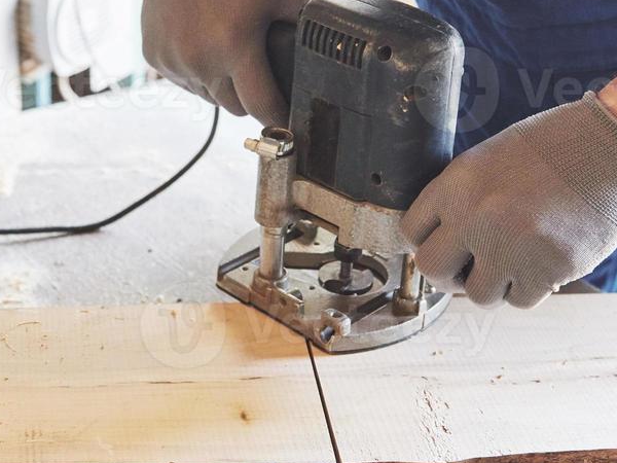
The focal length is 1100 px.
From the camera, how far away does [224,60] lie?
3.41 ft

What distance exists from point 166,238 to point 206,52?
0.25 meters

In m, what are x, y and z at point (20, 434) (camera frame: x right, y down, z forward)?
(-0.22, 0.15, 0.84)

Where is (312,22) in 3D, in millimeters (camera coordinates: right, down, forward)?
(3, -170, 882)

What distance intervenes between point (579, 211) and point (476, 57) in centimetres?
36

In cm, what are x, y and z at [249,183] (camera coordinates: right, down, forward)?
(-7, -6, 133)

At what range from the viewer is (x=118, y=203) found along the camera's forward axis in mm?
1268

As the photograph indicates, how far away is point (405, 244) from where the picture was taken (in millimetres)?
915

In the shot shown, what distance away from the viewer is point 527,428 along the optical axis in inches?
35.3

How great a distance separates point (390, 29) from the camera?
829 mm

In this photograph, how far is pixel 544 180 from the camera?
2.87ft

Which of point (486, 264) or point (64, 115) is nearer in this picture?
point (486, 264)

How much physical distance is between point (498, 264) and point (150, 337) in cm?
30

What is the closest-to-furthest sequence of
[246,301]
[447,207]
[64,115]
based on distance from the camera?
[447,207], [246,301], [64,115]

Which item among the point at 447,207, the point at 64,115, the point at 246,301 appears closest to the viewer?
the point at 447,207

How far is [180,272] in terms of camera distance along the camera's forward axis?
115cm

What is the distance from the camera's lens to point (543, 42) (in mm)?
1099

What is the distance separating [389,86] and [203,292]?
367 mm

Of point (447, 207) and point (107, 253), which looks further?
point (107, 253)

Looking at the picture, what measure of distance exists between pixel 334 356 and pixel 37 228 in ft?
1.31

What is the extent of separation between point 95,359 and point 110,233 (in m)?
0.30

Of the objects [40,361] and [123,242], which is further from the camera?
[123,242]

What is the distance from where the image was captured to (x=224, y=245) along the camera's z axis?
120 cm
